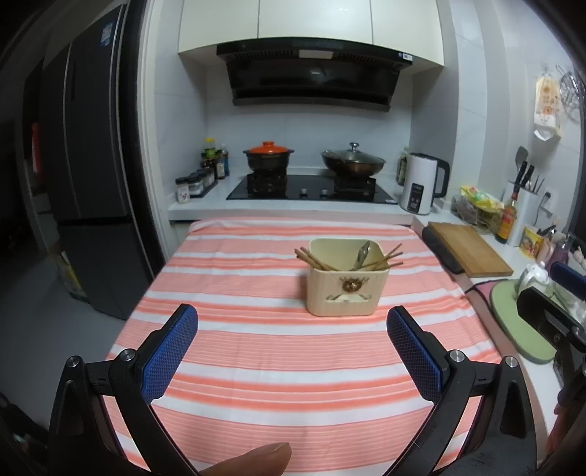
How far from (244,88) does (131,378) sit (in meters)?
1.263

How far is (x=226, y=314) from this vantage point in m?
0.464

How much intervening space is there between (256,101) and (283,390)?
132.0 cm

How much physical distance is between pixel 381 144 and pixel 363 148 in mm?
123

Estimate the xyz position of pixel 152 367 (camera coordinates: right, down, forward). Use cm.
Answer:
(-5.1, 4.7, 6.3)

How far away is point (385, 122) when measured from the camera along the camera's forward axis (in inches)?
45.14

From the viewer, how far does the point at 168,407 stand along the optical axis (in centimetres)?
26.0

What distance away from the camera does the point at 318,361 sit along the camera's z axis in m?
0.368

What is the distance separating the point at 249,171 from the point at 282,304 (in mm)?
1033

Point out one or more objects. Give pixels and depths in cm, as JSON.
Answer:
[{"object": "metal spoon", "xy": [363, 254], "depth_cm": 49.6}, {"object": "cream holder", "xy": [346, 282], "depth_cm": 41.4}, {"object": "striped cloth", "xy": [256, 366], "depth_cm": 35.8}]

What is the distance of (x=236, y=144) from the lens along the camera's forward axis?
1258 millimetres

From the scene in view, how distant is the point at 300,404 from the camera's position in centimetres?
29.4

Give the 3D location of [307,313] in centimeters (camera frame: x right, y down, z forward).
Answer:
(3.6, 15.5, 47.4)

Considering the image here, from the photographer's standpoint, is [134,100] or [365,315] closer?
[365,315]

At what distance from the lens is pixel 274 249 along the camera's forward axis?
693 mm

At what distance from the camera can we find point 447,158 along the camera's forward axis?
0.826 metres

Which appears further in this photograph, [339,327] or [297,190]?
[297,190]

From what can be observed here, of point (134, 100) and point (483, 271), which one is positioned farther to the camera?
point (134, 100)
